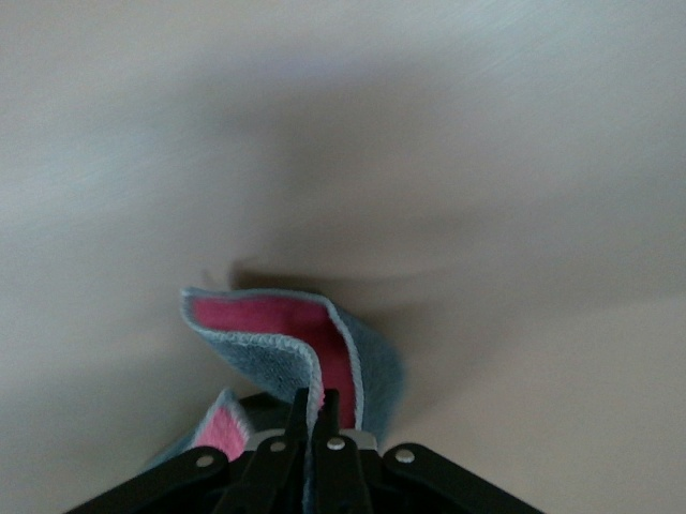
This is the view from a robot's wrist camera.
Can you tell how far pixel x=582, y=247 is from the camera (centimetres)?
Pixel x=582, y=247 sits about 17.6 cm away.
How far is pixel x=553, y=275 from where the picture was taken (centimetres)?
The camera is 18.2 cm from pixel x=553, y=275.
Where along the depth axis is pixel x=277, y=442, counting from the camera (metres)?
About 0.117 m.
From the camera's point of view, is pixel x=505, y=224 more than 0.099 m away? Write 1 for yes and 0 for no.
1
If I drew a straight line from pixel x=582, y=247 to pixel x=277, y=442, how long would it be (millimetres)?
About 145 mm apart.
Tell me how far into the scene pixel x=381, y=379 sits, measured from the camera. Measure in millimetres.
Estimated at 193 mm.
